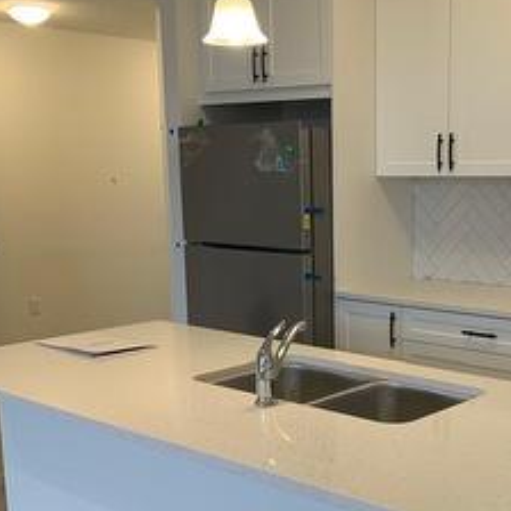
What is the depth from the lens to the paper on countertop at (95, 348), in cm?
271.7
